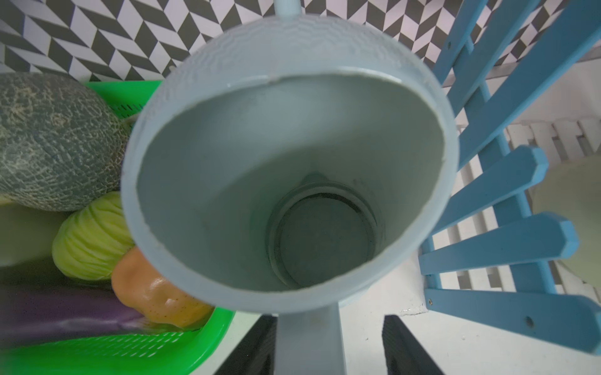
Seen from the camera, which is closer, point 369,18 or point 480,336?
point 480,336

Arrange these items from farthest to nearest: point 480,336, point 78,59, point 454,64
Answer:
1. point 78,59
2. point 480,336
3. point 454,64

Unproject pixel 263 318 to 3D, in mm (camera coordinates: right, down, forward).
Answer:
(-18, 46, 82)

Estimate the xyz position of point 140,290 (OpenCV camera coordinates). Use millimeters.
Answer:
(-127, 69, 158)

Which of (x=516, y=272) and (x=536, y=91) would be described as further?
(x=516, y=272)

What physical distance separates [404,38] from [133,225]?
0.362 metres

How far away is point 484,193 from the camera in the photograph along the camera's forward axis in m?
0.138

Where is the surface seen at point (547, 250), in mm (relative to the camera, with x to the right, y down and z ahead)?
(117, 26, 102)

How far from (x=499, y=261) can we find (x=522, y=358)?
0.593ft

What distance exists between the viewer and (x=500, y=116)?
124mm

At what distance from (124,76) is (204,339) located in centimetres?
33.3

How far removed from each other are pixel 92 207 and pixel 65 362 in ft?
0.376

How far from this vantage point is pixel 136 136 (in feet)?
0.197

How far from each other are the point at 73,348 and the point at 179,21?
318 mm

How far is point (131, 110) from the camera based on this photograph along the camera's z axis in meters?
0.255

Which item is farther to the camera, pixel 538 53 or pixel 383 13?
pixel 383 13

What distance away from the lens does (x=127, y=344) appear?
0.593 feet

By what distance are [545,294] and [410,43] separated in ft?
1.026

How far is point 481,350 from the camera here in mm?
222

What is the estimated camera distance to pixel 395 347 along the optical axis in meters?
0.079

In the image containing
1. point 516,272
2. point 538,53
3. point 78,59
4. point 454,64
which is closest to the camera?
point 538,53

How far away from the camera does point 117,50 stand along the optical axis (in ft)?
0.845

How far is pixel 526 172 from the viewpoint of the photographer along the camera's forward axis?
0.353 ft
